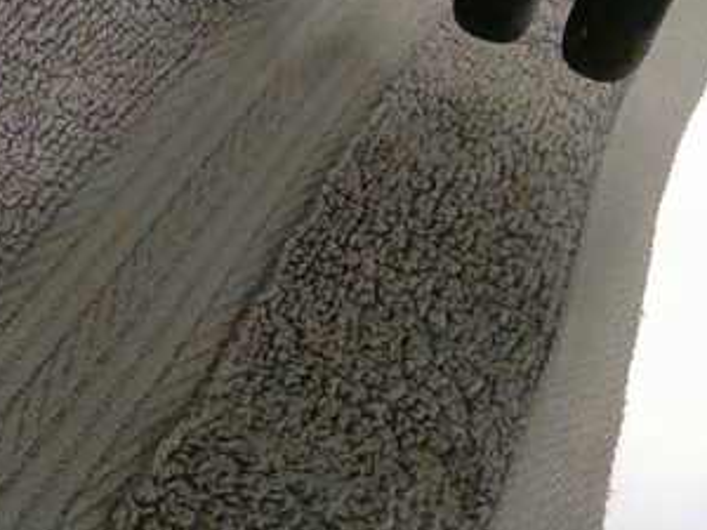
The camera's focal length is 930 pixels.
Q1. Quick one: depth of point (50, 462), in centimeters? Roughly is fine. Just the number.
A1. 15

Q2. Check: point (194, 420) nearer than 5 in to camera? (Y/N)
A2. N

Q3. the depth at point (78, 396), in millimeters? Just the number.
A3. 156

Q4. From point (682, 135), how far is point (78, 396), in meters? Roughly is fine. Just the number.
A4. 0.17

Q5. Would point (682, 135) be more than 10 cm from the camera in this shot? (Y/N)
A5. Y

